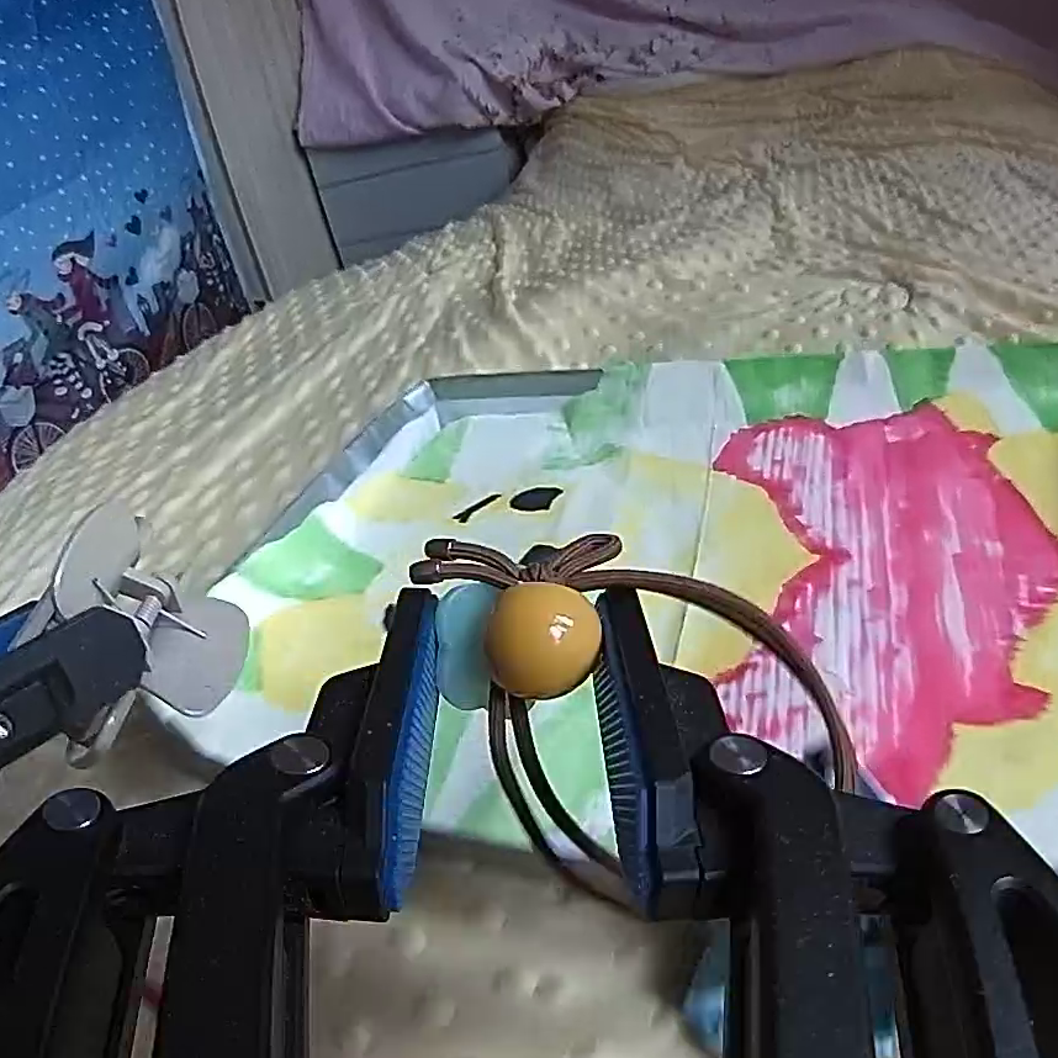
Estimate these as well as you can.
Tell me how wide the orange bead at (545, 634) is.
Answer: 1.7 cm
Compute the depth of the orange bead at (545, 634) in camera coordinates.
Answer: 10.9 cm
